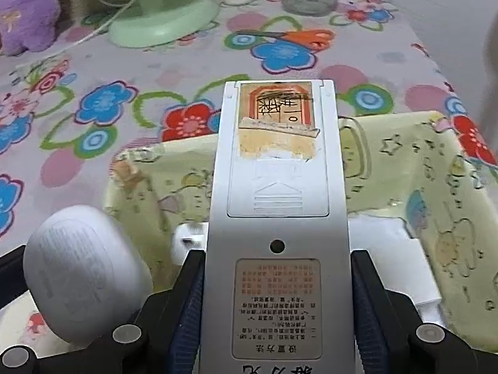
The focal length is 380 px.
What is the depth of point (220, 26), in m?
0.505
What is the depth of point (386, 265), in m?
0.220
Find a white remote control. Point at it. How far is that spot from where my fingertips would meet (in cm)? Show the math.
Where the fingertips would meet: at (281, 270), depth ≈ 12.9 cm
White remote control: at (275, 353), depth ≈ 9.4 cm
Ahead = object depth - fingertip depth = 9.4 - 12.9 = -3.5 cm
Right of the fingertips ≈ -0.2 cm
Down from the fingertips ≈ 1.4 cm
Total distance = sqrt(ahead^2 + right^2 + down^2) = sqrt((-3.5)^2 + (-0.2)^2 + 1.4^2) = 3.8 cm
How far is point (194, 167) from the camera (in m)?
0.215
